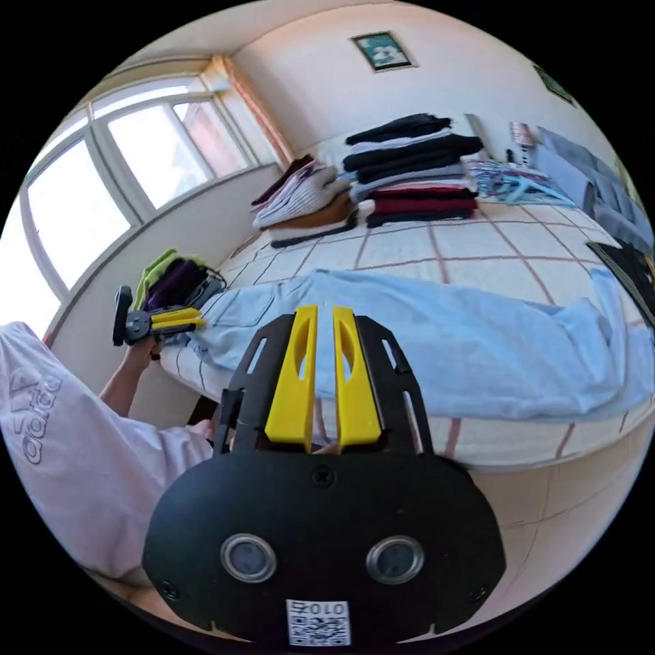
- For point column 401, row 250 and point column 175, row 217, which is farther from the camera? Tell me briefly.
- Farther: point column 175, row 217
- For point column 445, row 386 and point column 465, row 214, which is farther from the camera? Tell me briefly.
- Farther: point column 465, row 214
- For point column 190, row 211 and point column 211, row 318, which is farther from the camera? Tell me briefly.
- Farther: point column 190, row 211
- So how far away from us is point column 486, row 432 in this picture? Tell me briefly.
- Close to 17.6 cm.
